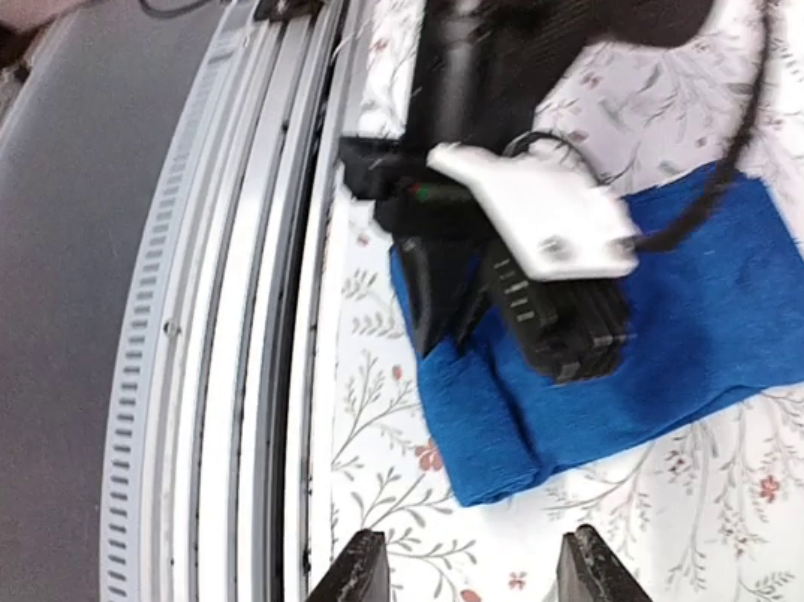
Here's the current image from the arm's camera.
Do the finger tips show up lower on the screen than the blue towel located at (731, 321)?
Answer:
Yes.
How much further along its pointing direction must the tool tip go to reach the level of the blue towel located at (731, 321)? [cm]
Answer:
About 15.7 cm along the axis.
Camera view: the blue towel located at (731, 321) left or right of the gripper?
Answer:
My answer: right.
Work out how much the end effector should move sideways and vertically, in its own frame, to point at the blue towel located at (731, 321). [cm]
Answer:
It's 14.3 cm right and 3.6 cm down.
